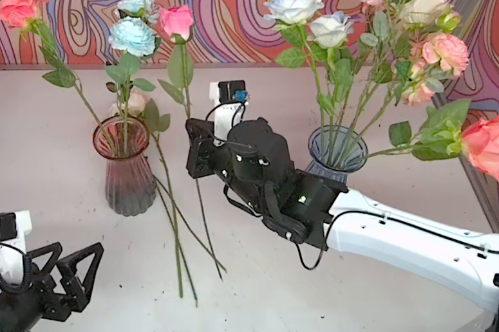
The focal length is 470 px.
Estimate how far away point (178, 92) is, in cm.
75.4
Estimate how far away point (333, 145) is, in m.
0.84
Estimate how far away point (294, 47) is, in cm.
74.0
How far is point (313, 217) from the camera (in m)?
0.55
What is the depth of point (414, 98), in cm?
72.8
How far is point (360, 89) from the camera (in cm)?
79.8
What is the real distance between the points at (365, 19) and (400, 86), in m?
0.12
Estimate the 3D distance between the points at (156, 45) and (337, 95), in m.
0.32
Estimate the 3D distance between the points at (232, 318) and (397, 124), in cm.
44.3
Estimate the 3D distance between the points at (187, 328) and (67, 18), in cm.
75.8
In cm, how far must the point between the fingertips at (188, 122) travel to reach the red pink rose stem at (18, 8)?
32.1
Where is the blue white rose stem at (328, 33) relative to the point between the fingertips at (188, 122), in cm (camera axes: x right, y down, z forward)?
22.0, -14.1, -2.3
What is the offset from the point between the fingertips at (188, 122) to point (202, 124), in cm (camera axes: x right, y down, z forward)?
2.1, 0.2, -5.6
